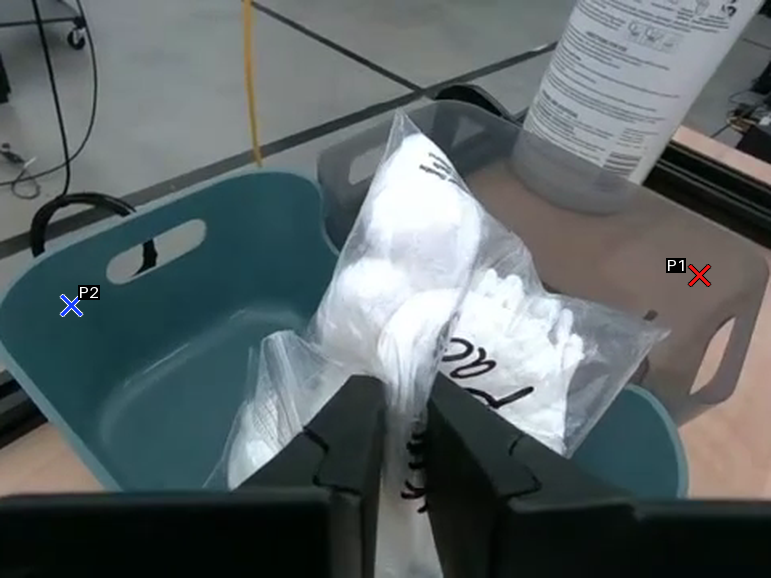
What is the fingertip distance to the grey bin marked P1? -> 0.227 m.
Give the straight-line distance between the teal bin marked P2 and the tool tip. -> 0.135 m.
